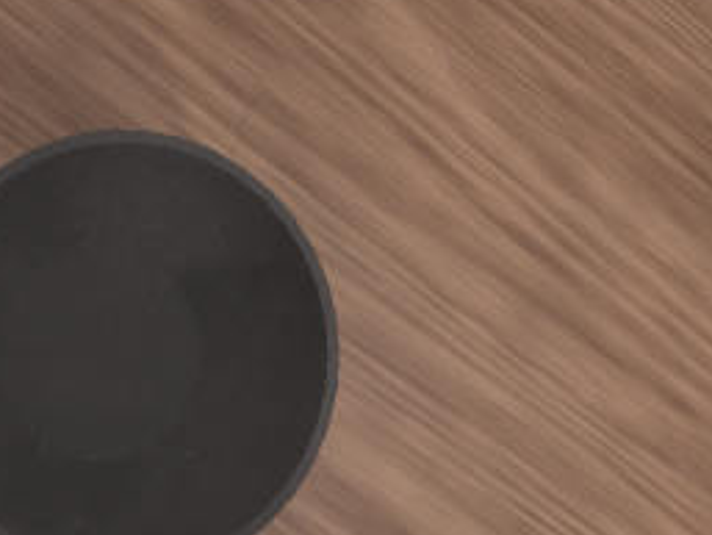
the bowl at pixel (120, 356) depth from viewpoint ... 10.5 in
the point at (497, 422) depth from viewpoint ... 12.5 in
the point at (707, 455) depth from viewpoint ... 13.7 in
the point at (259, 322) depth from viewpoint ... 10.7 in
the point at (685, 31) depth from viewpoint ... 14.3 in
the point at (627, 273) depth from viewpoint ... 13.5 in
